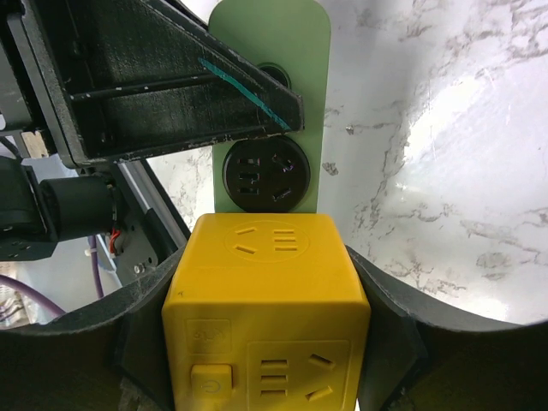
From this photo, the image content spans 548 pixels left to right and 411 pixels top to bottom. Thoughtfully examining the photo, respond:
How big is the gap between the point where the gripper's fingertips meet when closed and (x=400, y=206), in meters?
0.07

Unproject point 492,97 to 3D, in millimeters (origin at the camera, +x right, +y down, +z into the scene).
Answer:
(93, -46, 139)

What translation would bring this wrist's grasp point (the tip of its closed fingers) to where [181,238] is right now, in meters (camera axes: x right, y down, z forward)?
(-0.084, 0.009, 0.165)

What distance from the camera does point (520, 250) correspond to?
0.462 feet

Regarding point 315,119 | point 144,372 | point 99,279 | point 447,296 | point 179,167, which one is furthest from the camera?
point 99,279

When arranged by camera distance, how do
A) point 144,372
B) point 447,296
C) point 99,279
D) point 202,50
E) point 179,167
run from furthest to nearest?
point 99,279, point 179,167, point 447,296, point 202,50, point 144,372

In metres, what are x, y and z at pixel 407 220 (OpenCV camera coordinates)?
(0.069, 0.007, 0.170)

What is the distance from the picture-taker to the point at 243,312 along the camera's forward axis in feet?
0.29

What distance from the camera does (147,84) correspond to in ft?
0.38

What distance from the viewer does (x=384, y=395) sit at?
0.263 ft

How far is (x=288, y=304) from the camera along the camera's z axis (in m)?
0.09

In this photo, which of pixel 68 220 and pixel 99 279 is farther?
pixel 99 279

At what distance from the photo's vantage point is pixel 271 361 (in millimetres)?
94

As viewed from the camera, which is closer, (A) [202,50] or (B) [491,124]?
(A) [202,50]

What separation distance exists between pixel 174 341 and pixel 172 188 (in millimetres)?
227

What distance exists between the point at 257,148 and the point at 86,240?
39.9 cm

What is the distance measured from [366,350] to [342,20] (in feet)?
0.53

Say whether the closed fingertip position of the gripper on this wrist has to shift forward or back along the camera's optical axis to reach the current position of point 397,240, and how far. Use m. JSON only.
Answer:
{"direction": "forward", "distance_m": 0.026}

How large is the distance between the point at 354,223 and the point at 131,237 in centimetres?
24.4

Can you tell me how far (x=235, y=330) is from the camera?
0.09 meters

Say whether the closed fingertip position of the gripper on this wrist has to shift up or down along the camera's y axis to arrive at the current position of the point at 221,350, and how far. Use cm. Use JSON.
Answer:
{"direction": "down", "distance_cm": 1.9}

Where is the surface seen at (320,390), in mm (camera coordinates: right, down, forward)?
(14, 54, 97)

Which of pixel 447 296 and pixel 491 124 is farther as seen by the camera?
pixel 447 296

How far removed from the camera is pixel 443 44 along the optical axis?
0.15 metres

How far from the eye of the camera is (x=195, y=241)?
0.12 meters

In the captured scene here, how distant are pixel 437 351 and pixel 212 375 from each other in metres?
0.06

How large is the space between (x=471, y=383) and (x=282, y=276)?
5.6 cm
